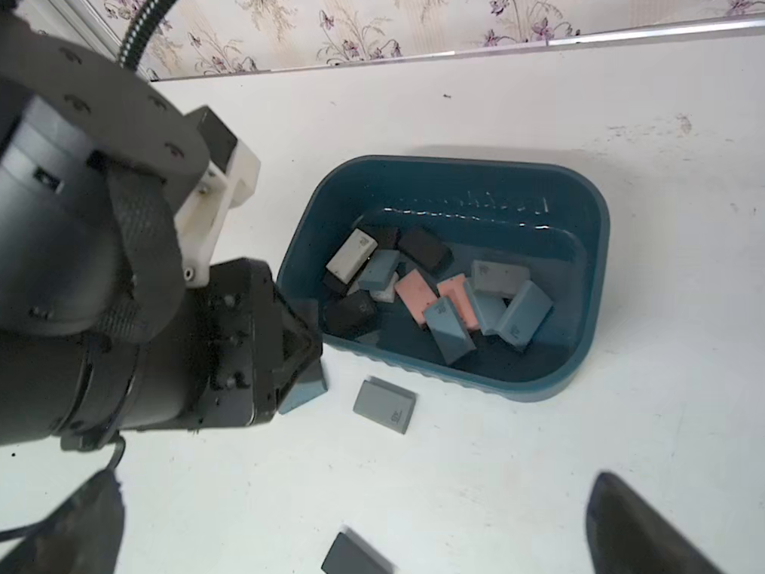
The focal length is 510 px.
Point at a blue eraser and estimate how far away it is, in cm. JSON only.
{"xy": [527, 311], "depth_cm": 37.8}
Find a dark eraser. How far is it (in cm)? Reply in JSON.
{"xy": [356, 568], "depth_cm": 34.5}
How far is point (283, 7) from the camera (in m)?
0.66
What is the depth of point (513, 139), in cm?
49.2
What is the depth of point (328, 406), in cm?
42.2
